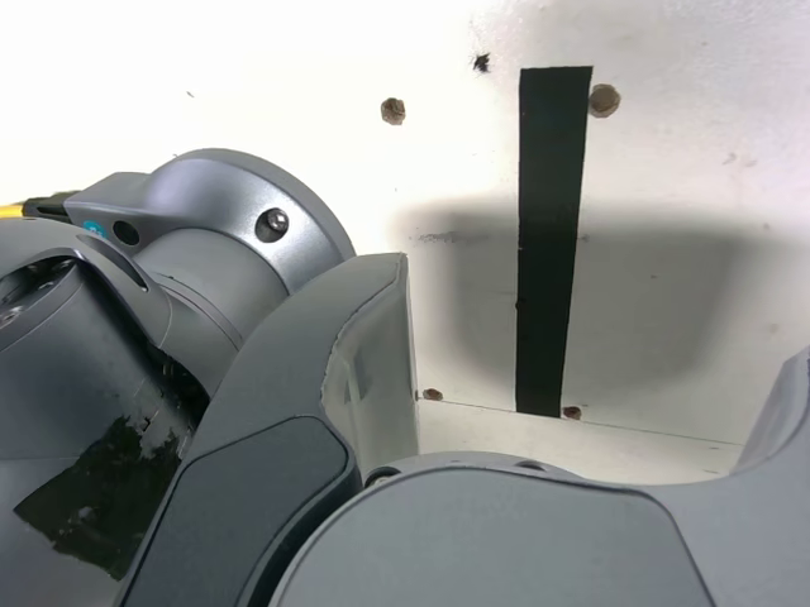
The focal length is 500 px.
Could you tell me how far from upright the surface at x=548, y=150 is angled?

89 deg

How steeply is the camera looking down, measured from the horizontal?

49 deg

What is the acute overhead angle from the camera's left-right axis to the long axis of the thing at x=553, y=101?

83 deg

